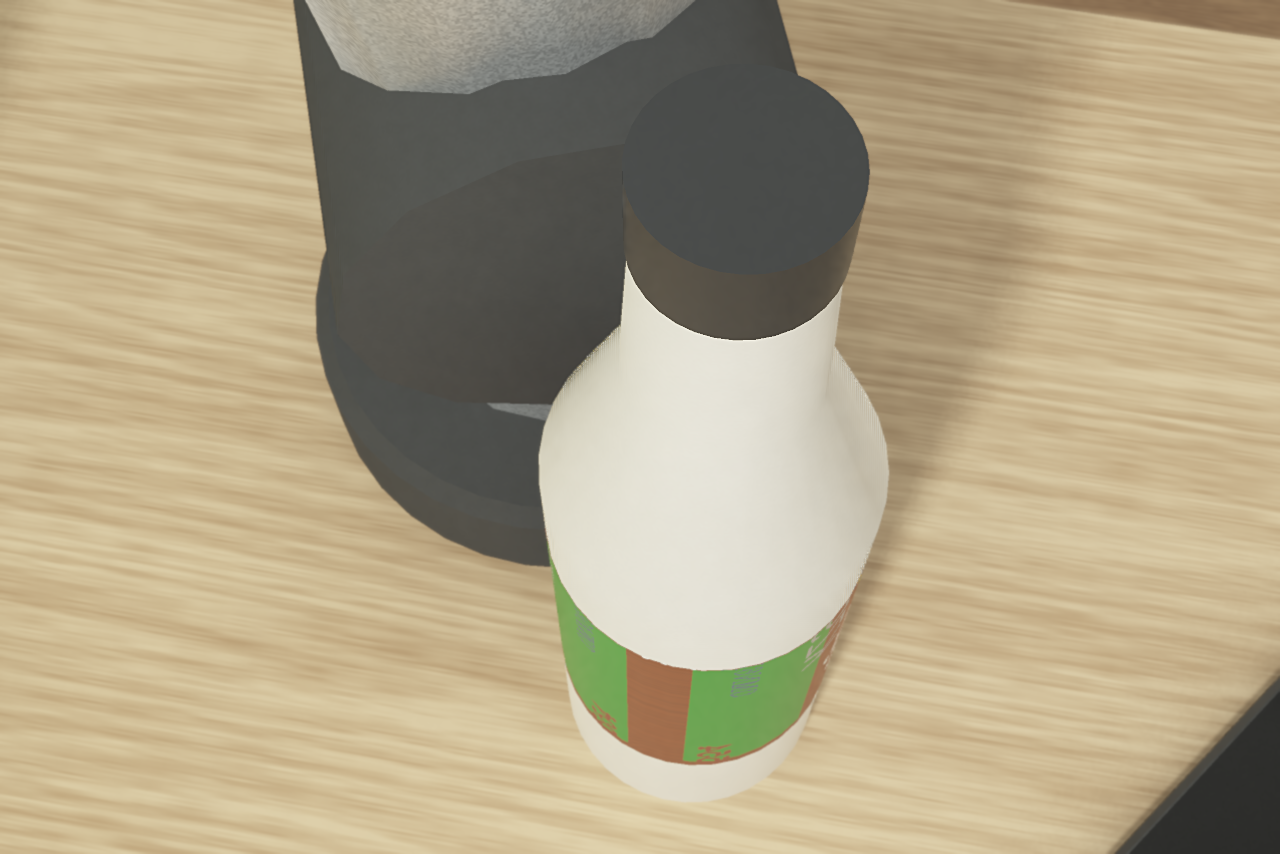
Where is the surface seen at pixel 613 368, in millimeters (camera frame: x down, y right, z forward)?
(-9, -4, 254)

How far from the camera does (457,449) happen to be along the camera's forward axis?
1.316 ft

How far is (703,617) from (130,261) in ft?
0.830

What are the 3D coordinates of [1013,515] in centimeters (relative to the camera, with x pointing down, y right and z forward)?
(2.3, 9.6, 43.2)

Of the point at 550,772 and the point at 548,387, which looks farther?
the point at 550,772

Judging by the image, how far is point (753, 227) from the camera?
0.655 ft

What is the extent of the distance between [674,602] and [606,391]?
0.039m

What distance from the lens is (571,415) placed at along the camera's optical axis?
0.273 meters

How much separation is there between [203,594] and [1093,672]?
22.3 centimetres

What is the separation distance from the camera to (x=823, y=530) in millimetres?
267

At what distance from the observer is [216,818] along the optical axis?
1.313 ft

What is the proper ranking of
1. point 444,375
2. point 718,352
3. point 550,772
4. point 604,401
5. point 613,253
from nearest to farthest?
point 718,352, point 604,401, point 613,253, point 444,375, point 550,772

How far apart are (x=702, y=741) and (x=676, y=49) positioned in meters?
0.143

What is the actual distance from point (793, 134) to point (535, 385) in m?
0.149

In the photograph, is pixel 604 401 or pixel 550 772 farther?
pixel 550 772

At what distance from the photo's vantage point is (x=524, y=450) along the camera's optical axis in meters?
0.401

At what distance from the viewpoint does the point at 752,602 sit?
0.271 metres

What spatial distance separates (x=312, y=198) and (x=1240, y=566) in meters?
0.267

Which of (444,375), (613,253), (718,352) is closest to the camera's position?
(718,352)

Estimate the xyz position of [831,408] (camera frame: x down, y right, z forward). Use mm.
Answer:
(-3, 29, 253)

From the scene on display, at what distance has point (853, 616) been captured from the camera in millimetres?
421

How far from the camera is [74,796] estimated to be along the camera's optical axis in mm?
402
